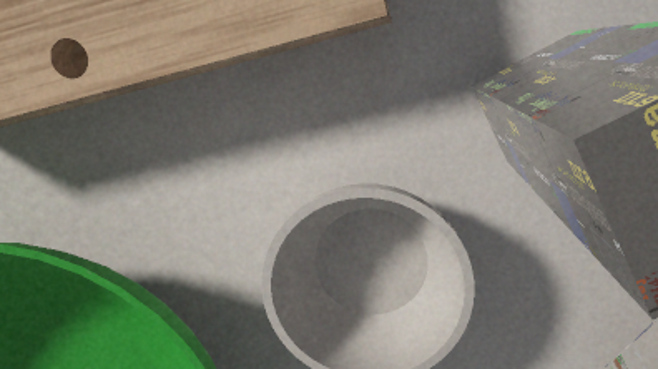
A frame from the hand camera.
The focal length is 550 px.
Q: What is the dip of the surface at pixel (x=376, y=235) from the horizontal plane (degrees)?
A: About 0 deg.
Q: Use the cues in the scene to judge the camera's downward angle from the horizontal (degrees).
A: About 75 deg.
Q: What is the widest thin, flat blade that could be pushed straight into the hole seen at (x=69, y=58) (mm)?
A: About 13 mm.
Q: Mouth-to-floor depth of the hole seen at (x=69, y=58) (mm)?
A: About 11 mm.
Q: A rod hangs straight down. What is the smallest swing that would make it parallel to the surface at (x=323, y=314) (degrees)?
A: About 37 deg.
